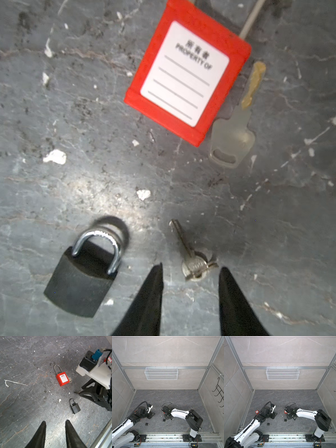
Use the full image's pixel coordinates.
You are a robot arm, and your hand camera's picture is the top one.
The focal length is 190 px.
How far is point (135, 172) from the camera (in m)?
0.11
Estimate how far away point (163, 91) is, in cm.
8.1
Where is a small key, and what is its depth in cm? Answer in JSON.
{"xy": [194, 263], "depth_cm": 11.7}
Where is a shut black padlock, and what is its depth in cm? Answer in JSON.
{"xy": [81, 281], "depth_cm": 10.6}
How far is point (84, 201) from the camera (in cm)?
11.0
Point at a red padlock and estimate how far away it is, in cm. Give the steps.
Pixel: (189, 77)
Edge pixels: (148, 47), (228, 94)
Size in pixels = √((228 − 148)² + (94 − 47)²) = 93 px
Actual size ≈ 3.8 cm
Depth = focal length × actual size / size in pixels = 190 × 3.8 / 93 = 7.8 cm
